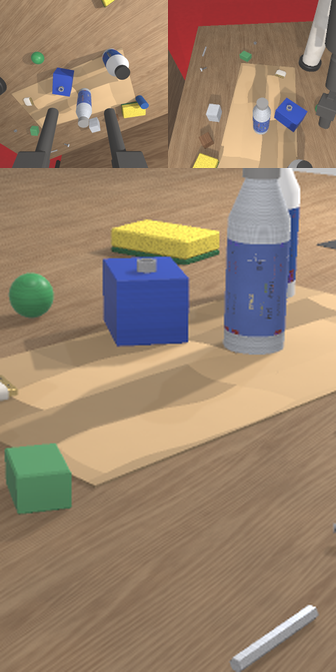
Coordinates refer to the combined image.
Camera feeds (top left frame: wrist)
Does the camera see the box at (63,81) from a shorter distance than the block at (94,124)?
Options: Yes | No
Yes

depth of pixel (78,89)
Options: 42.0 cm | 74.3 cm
42.0 cm

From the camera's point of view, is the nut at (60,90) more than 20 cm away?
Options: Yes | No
Yes

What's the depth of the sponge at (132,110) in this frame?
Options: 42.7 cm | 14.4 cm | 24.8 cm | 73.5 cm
42.7 cm

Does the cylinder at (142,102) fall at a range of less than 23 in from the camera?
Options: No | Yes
Yes

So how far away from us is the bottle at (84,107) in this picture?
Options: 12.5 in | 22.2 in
12.5 in

